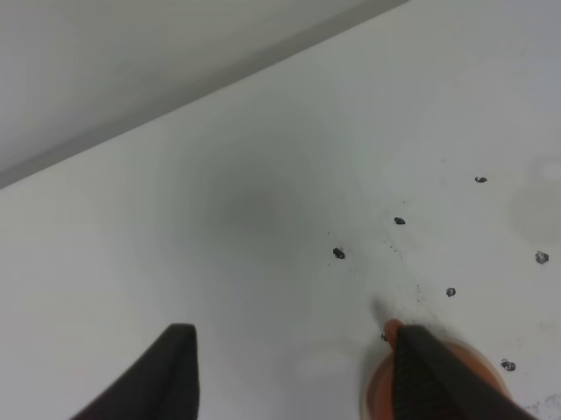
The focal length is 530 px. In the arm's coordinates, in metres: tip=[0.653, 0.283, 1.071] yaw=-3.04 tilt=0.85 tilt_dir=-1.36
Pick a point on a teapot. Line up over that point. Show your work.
Teapot: pixel (379, 396)
Where the gripper would land: below the image
Error right in the image ≈ 0.030 m
Error up in the image ≈ 0.018 m
Image right, in the arm's axes = (cos(yaw), sin(yaw)) = (cos(-3.04), sin(-3.04)) = (-0.995, -0.101)
Image up, in the arm's axes = (-sin(yaw), cos(yaw)) = (0.101, -0.995)
Move = error right · image right + error up · image up = 0.030 · (-0.995, -0.101) + 0.018 · (0.101, -0.995) = (-0.028, -0.021) m
Goal = tip + move = (0.653, 0.283) + (-0.028, -0.021) = (0.625, 0.262) m
Length of the move = √((-0.028)² + (-0.021)²) = 0.035 m
Already lined up (within 0.02 m)? 0.035 ≥ 0.02, so no
